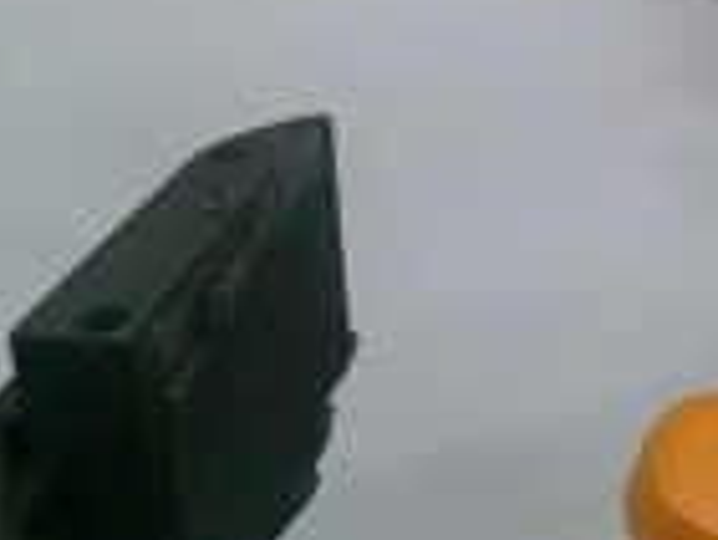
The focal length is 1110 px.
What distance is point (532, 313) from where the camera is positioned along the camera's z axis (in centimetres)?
29.6

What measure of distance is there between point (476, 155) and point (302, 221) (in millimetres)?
256

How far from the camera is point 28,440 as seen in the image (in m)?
0.073

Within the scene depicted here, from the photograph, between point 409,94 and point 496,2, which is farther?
point 496,2

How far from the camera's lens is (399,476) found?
262mm

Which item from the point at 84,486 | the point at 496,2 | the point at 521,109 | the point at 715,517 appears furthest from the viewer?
the point at 496,2

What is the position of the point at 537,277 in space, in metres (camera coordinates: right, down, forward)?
(0.049, 0.002, 0.304)

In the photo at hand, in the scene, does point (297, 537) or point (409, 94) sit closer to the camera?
point (297, 537)

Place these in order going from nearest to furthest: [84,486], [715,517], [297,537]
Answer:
1. [84,486]
2. [715,517]
3. [297,537]

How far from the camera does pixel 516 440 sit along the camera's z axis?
26.9cm

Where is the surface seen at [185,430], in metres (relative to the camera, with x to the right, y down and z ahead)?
(-0.010, 0.009, 0.072)

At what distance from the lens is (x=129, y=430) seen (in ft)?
0.229

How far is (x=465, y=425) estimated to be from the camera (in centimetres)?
27.2

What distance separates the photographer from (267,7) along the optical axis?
0.385 metres

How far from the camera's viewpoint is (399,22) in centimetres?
38.3

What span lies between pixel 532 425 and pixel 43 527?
21.0 centimetres

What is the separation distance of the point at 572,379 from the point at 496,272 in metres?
0.040

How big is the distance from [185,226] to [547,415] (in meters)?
0.207

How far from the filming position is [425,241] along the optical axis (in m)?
0.313

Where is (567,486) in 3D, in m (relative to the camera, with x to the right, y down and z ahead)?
(0.049, 0.051, 0.260)

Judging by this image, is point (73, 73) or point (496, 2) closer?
point (73, 73)

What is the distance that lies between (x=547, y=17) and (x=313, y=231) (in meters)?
0.321

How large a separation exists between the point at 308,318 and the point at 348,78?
0.920ft
